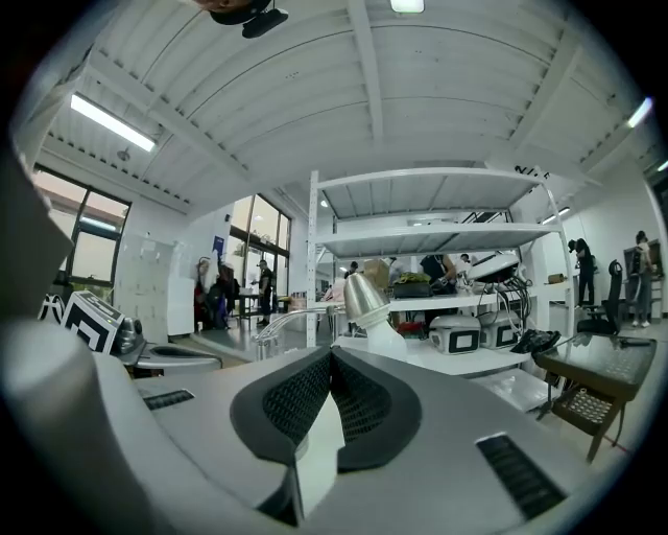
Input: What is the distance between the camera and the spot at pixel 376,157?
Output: approx. 1611mm
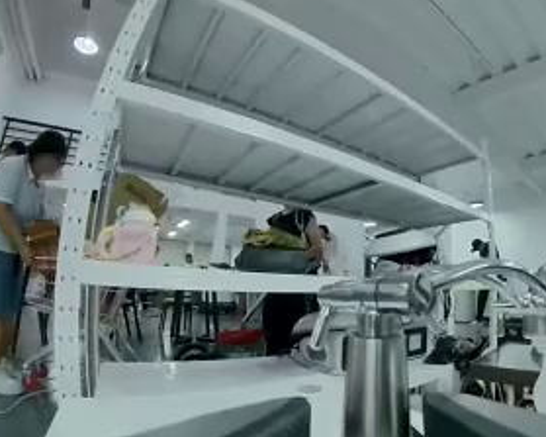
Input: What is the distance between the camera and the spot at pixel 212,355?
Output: approx. 1613mm
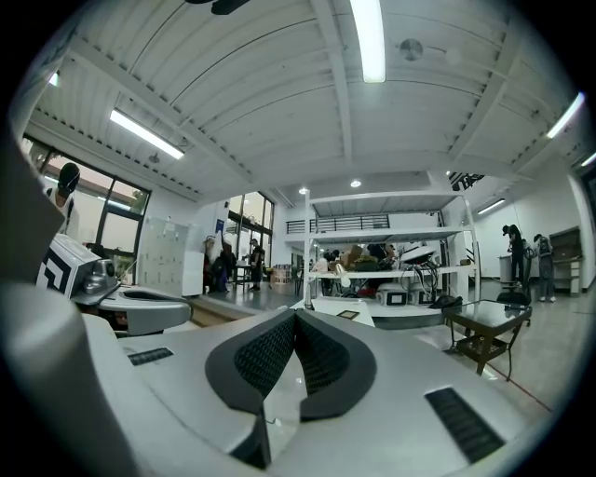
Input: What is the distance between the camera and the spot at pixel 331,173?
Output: approx. 2254mm
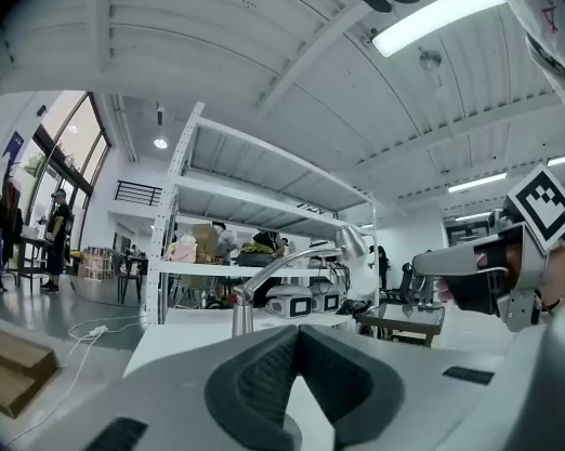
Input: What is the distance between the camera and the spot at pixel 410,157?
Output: approx. 2239mm
